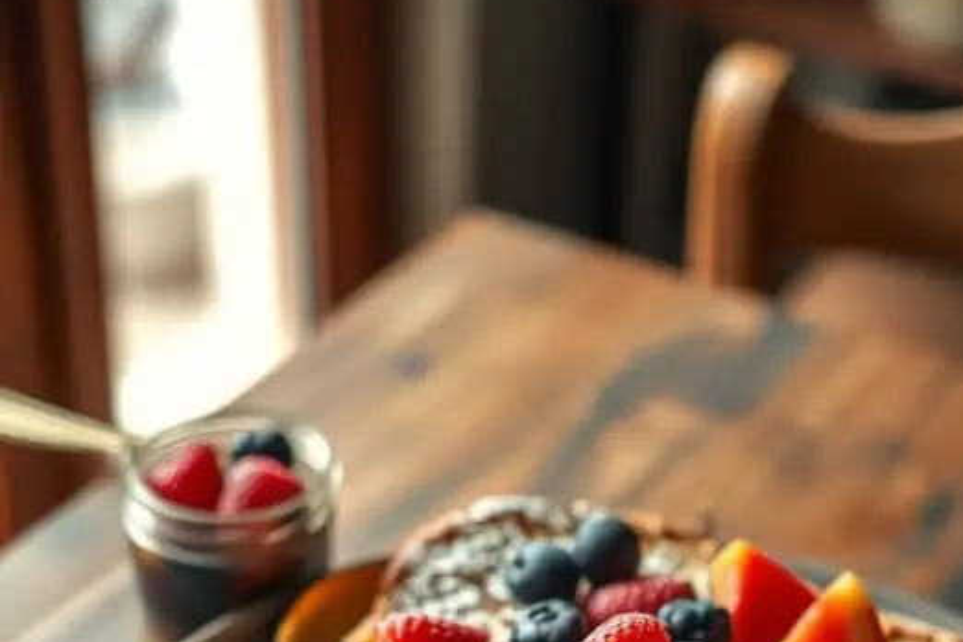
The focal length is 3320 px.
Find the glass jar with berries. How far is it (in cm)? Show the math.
Position in the image: (227, 517)
Edges: (139, 582), (325, 441)
Span in pixels = sqrt((325 - 139)**2 + (582 - 441)**2) = 233 px
Actual span ~ 5.7 cm
Depth = focal length * actual span / span in pixels = 3320 * 5.7 / 233 = 81.2 cm
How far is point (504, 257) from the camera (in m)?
0.988
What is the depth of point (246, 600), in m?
0.807
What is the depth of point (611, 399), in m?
0.920
